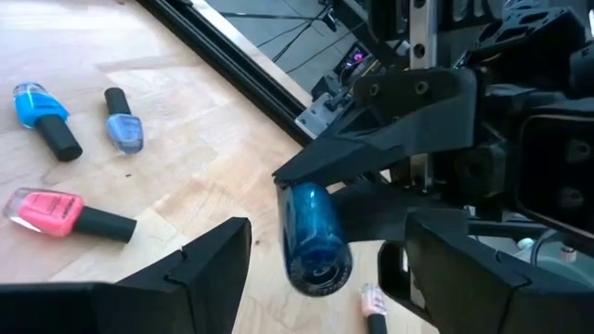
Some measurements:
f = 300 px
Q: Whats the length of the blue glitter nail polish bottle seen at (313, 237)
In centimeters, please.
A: My estimate is 3.6 cm.
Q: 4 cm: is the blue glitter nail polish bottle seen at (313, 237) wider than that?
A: No.
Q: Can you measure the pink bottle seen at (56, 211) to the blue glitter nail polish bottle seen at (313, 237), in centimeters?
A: Roughly 16.1 cm in a straight line.
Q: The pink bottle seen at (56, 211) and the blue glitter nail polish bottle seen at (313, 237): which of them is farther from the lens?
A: The pink bottle, it's more distant.
